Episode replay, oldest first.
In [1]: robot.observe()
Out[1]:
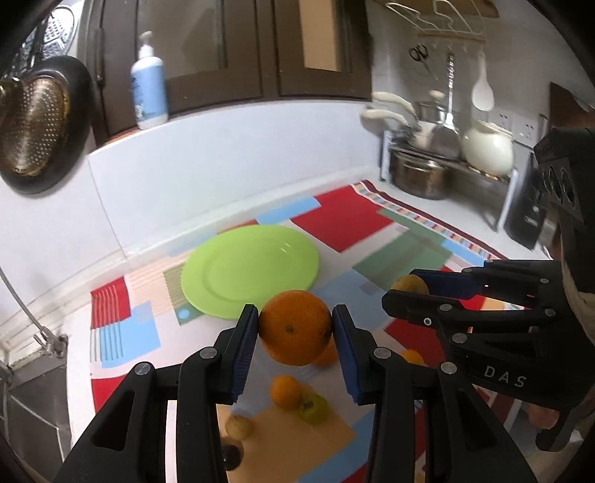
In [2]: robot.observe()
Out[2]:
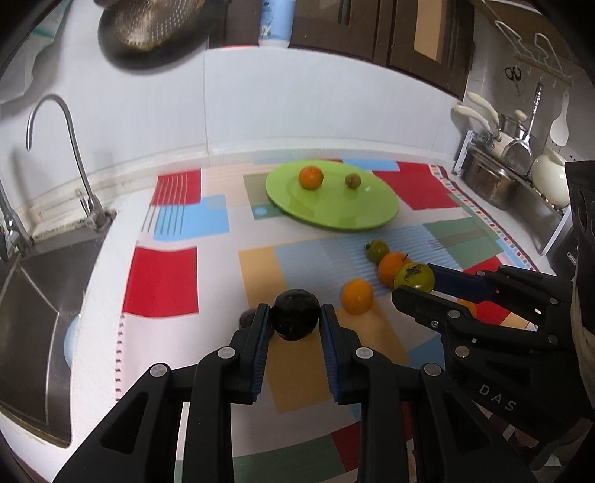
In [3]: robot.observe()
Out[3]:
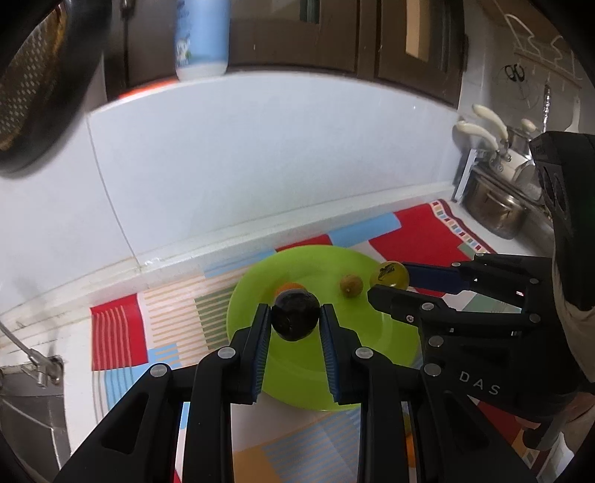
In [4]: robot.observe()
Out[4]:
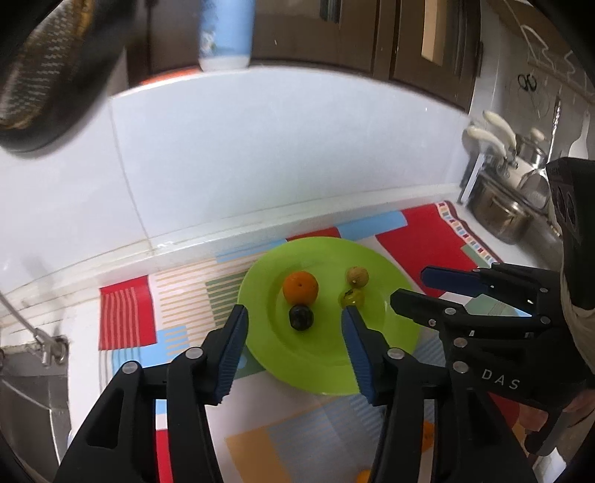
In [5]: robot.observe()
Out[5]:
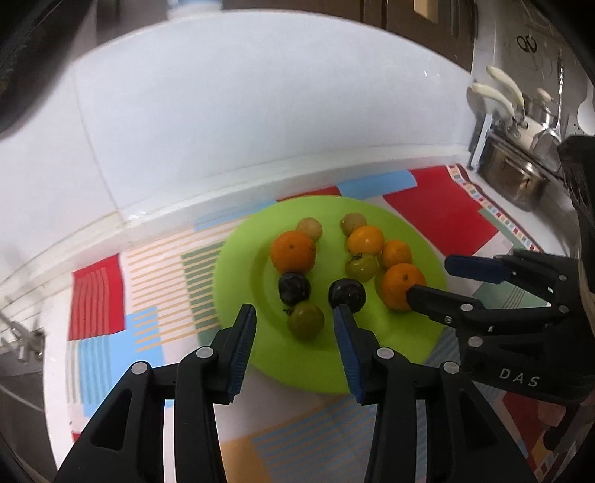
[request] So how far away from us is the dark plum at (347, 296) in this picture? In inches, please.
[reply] 6.8
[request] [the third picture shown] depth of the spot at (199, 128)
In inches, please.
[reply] 7.7
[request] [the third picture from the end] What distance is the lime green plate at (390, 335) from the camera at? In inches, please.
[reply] 9.1
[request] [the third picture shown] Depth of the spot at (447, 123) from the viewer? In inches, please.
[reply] 13.7
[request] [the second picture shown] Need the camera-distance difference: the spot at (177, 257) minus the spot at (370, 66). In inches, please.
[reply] -3.5
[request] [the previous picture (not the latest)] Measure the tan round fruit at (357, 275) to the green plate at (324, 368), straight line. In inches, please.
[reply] 4.8
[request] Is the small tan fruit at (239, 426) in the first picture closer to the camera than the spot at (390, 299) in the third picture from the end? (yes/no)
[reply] No
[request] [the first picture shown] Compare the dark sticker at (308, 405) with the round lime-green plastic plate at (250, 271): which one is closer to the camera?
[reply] dark sticker
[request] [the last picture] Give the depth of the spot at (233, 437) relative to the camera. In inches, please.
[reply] 4.7
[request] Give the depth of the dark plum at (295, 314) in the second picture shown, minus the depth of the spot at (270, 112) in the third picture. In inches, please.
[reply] -4.3
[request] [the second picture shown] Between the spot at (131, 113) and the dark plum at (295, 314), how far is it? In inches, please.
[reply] 17.2
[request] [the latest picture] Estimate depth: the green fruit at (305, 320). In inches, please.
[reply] 6.2
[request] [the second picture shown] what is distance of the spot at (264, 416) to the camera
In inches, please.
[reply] 5.5
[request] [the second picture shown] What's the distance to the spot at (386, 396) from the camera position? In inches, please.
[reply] 2.1
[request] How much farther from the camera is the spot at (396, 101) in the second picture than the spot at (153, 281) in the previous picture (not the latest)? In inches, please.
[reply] 5.7
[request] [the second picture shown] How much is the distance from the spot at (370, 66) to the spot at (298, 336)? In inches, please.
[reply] 19.8
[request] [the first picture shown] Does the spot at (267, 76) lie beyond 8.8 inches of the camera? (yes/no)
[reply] Yes
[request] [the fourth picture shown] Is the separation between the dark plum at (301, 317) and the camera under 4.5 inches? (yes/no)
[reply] No
